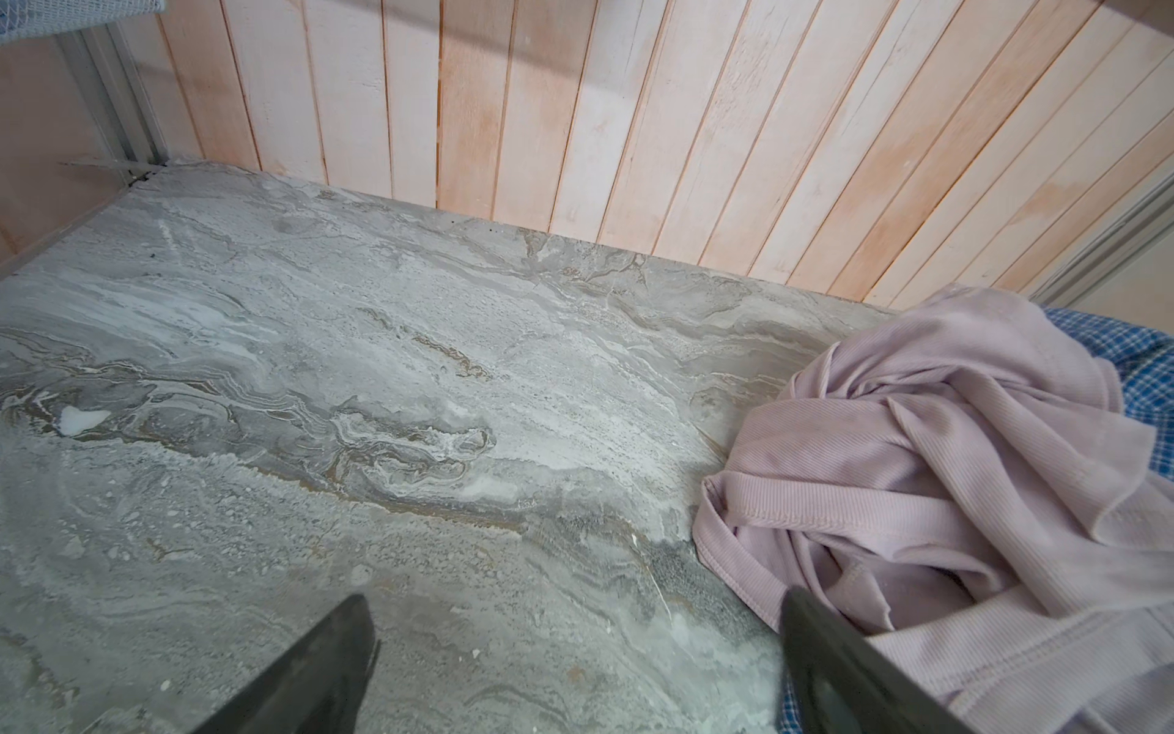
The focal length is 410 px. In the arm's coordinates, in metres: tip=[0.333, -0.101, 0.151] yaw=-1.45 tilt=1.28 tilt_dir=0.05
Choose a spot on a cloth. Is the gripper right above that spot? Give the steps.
Cloth: at (939, 485)
Going straight down, the gripper lands at: (498, 728)
Gap right in the picture ≈ 0.208 m
Gap up in the picture ≈ 0.085 m
Picture right, in the arm's axes = (cos(yaw), sin(yaw)) = (cos(-1.45), sin(-1.45)) = (0.121, -0.993)
Picture up, in the arm's axes = (-sin(yaw), cos(yaw)) = (0.993, 0.121)
Move = gap right * picture right + gap up * picture up = 0.208 * (0.121, -0.993) + 0.085 * (0.993, 0.121) = (0.110, -0.196) m
Goal = tip + move = (0.333, -0.101) + (0.110, -0.196) = (0.443, -0.297) m
Distance to move = sqrt(0.110^2 + (-0.196)^2) = 0.225 m
Lined up (within 0.02 m)? 0.225 >= 0.02, so no
